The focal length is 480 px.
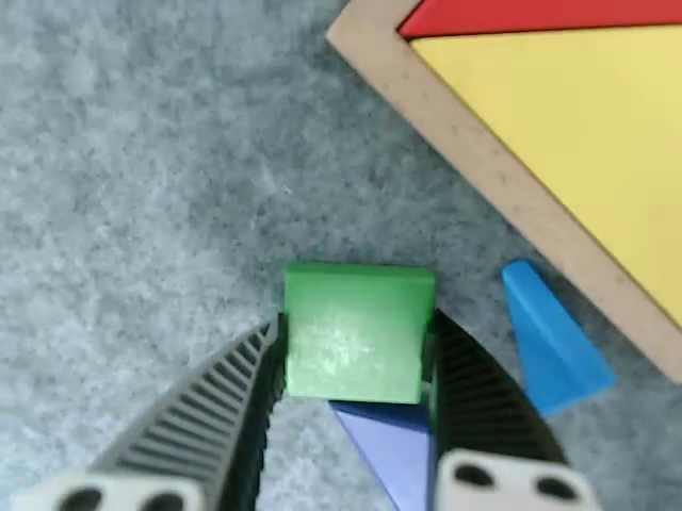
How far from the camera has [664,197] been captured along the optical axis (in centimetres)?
10.5

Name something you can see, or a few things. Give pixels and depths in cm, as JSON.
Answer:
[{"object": "dark blue triangle", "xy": [394, 452], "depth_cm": 12.7}, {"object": "green square", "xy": [357, 333], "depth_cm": 11.5}]

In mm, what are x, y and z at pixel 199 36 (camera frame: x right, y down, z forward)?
(-27, -44, 101)

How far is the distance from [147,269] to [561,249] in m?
0.098

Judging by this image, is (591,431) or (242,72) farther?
(591,431)

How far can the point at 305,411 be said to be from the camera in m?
0.136

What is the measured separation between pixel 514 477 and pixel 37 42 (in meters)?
0.121

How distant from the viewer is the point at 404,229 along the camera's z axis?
11.6 centimetres

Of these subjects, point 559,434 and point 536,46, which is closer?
point 536,46

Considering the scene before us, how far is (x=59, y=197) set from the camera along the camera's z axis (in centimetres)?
11.5

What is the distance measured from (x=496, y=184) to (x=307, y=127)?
0.043m

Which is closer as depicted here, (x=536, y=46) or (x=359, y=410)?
(x=536, y=46)

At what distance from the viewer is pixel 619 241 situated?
0.108 m

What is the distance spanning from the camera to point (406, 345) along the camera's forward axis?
0.115m

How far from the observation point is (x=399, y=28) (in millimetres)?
94

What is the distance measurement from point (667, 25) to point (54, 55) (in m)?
0.123

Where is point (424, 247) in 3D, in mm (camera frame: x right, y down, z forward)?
(23, -1, 117)

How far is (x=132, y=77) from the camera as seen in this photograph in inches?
4.12
